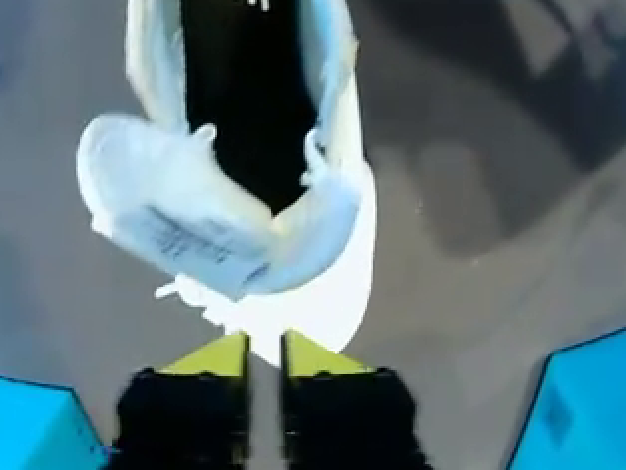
(1) how far is the spot at pixel (x=407, y=253) from the spot at pixel (x=341, y=48) in real life
1. 25 centimeters
2. 17 centimeters
Solution: 2
(2) Of the spot at pixel (x=341, y=48) and the spot at pixel (x=96, y=112), which one is farther from the camera?
1. the spot at pixel (x=341, y=48)
2. the spot at pixel (x=96, y=112)
Solution: 2
(3) How far away does the spot at pixel (x=46, y=106) sit from the point where this was shot?
1. 22 centimeters
2. 11 centimeters
3. 3 centimeters
4. 5 centimeters
Solution: 1
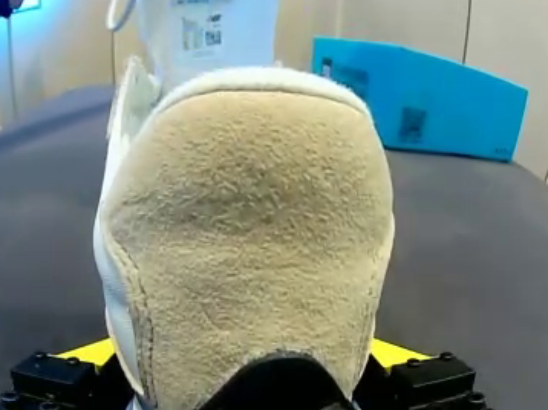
(4) how far is the spot at pixel (x=143, y=325) from the spot at pixel (x=319, y=188) in real life
1. 3 centimeters
2. 5 centimeters
Solution: 2
(5) Of the spot at pixel (x=502, y=156) and the spot at pixel (x=319, y=188), which one is farther from the camera?
1. the spot at pixel (x=319, y=188)
2. the spot at pixel (x=502, y=156)
Solution: 2
(6) How far away does the spot at pixel (x=388, y=133) sit from the point where this was shot?
1. 19 centimeters
2. 9 centimeters
3. 41 centimeters
4. 88 centimeters
Solution: 3
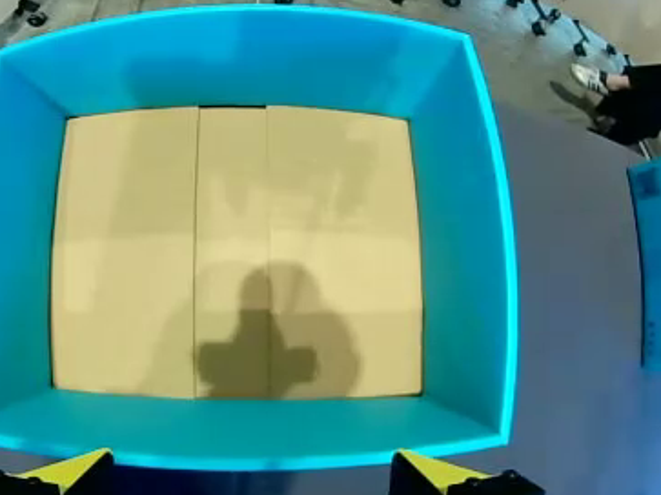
(7) how far is the spot at pixel (x=40, y=82) from the blue shoebox at (x=476, y=230) in real life
1. 38 centimeters
2. 19 centimeters
3. 10 centimeters
Solution: 1
(8) Of the spot at pixel (x=463, y=26) and the blue shoebox at (x=476, y=230), which one is farther from the camera?
1. the blue shoebox at (x=476, y=230)
2. the spot at pixel (x=463, y=26)
Solution: 2
(9) How far away does the spot at pixel (x=91, y=363) sit from the point where this was shot?
1. 17 centimeters
2. 86 centimeters
3. 50 centimeters
4. 29 centimeters
Solution: 4
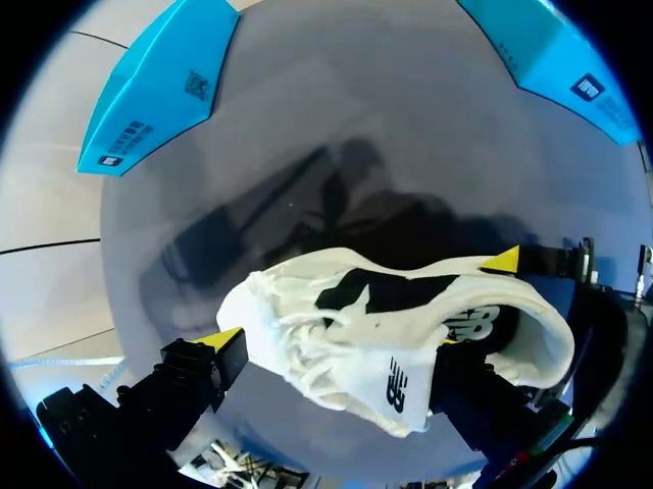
(10) how far is the spot at pixel (x=221, y=212) from the spot at pixel (x=145, y=253) in real life
1. 37 centimeters
2. 22 centimeters
Solution: 2
(11) Of the spot at pixel (x=319, y=268) and the spot at pixel (x=221, y=212), which one is farther from the camera?
1. the spot at pixel (x=221, y=212)
2. the spot at pixel (x=319, y=268)
Solution: 1
(12) How far away does the spot at pixel (x=183, y=97) sit from the point where this was shot?
1. 8 centimeters
2. 18 centimeters
3. 4 centimeters
Solution: 2
